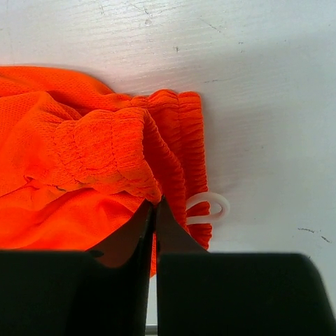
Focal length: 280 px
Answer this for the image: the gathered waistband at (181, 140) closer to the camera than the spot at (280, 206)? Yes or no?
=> yes
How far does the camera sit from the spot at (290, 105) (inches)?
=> approx. 7.6in
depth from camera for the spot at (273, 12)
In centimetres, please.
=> approx. 16.5cm
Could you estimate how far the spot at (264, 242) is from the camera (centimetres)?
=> approx. 25.8cm
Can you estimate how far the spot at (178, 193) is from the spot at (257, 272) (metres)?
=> approx. 0.144m
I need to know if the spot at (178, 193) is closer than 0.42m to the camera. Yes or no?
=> yes
